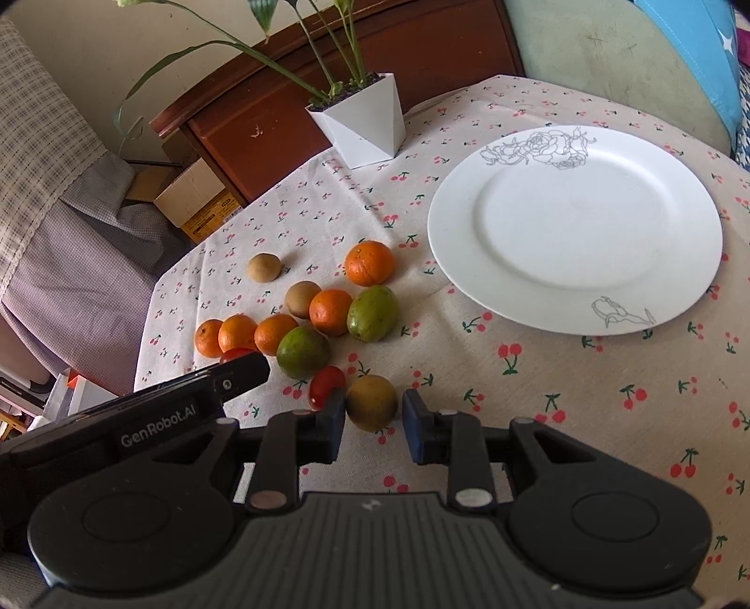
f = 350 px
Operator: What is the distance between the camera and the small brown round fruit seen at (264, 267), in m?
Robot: 0.279
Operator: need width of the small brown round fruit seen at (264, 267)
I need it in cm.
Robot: 3.0
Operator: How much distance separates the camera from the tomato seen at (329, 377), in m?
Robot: 0.188
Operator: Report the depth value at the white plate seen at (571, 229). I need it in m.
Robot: 0.185
